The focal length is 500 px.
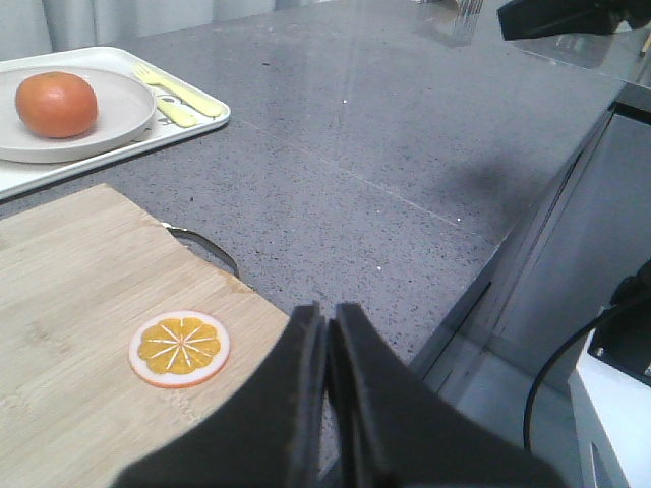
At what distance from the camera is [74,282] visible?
0.338 m

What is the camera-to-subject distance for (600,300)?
1152mm

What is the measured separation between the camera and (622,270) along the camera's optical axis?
3.584 ft

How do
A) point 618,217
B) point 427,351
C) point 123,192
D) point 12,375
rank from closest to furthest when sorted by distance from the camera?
point 12,375 < point 427,351 < point 123,192 < point 618,217

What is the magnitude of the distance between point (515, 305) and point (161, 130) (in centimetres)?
104.0

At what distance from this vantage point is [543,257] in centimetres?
117.4

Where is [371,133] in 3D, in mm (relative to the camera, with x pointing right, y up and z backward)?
(56, 109, -620)

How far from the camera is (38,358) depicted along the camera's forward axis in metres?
0.288

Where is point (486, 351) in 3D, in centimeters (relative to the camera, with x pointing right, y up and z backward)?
(44.9, -36.4, -140.5)

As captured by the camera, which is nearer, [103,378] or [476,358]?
[103,378]

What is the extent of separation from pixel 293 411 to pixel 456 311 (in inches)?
13.88

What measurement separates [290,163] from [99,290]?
0.834 ft

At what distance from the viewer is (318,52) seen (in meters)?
0.849

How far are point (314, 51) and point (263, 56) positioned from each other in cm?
10.0

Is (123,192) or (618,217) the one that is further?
(618,217)

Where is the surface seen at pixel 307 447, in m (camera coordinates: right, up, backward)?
(-0.003, -0.031, -0.069)

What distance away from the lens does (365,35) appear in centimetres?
96.2

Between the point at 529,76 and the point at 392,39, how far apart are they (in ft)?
0.865

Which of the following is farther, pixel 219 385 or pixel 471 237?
pixel 471 237

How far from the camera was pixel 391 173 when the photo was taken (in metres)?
0.544

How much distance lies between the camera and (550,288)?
1.205 m

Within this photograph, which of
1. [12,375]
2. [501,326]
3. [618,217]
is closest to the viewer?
[12,375]
